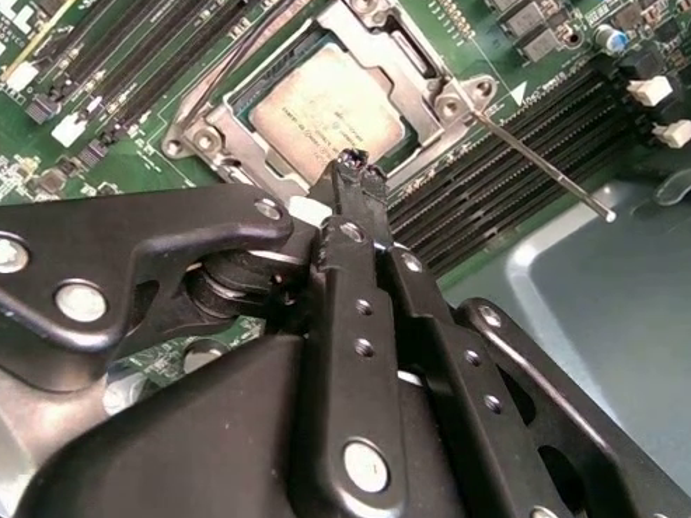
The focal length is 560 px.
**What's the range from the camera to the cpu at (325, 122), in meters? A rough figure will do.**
approximately 0.18 meters

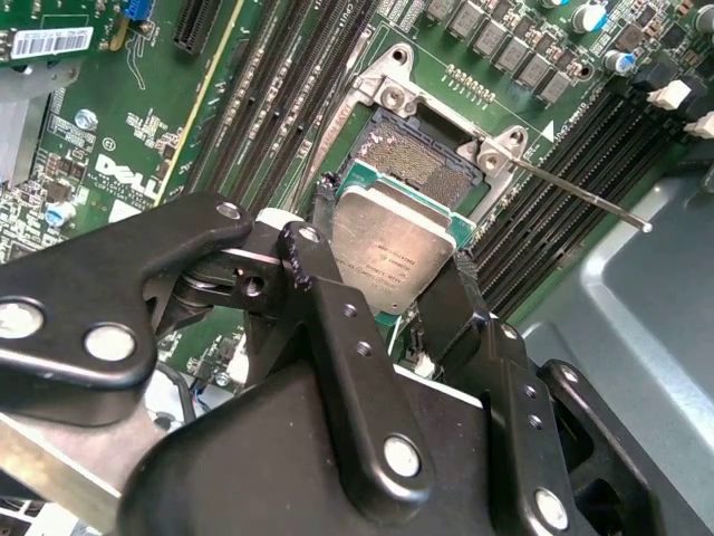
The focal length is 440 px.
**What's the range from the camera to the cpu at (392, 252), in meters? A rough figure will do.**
approximately 0.15 meters

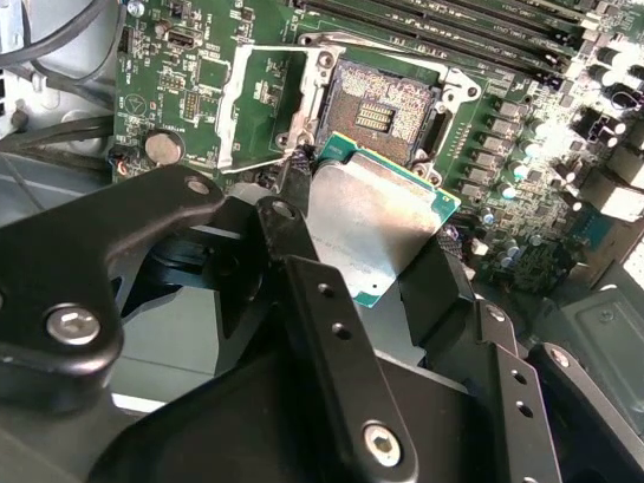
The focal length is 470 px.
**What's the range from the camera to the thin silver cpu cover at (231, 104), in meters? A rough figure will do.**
approximately 0.26 meters

